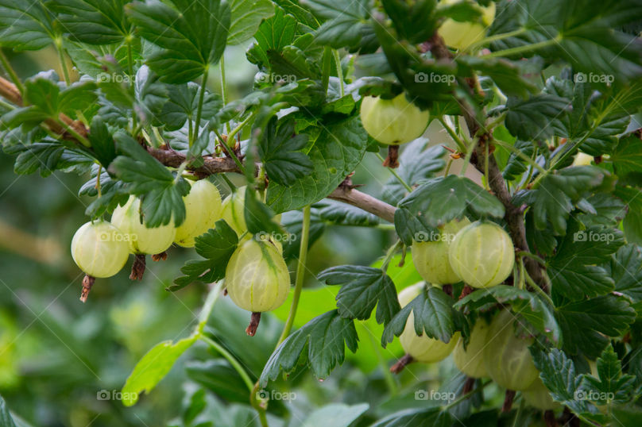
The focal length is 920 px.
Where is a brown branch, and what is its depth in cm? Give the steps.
Position in the image: (492, 167)
Edges: (435, 34), (542, 286)
Apparent size = √((542 − 435)² + (286 − 34)²) = 274 px
Actual size ≈ 6.9 cm
Distance = focal length × actual size ÷ apparent size = 920 × 6.9 ÷ 274 = 23.2 cm
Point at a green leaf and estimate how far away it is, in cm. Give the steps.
Position in the image: (443, 204)
Edges: (396, 215), (492, 195)
Apparent size = √((492 − 396)² + (215 − 195)²) = 98 px
Actual size ≈ 2.3 cm
Distance = focal length × actual size ÷ apparent size = 920 × 2.3 ÷ 98 = 21.6 cm
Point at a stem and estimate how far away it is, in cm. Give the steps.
Position in the image: (298, 275)
Edges: (276, 348), (309, 205)
Apparent size = √((309 − 276)² + (348 − 205)²) = 147 px
Actual size ≈ 4.3 cm
Distance = focal length × actual size ÷ apparent size = 920 × 4.3 ÷ 147 = 26.9 cm
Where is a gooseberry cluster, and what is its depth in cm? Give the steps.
Position in the image: (202, 214)
Edges: (78, 230), (286, 265)
Apparent size = √((286 − 78)² + (265 − 230)²) = 211 px
Actual size ≈ 5.3 cm
Distance = focal length × actual size ÷ apparent size = 920 × 5.3 ÷ 211 = 23.1 cm
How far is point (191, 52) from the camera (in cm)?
22.0
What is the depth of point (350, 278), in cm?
25.0
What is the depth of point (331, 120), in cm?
23.7
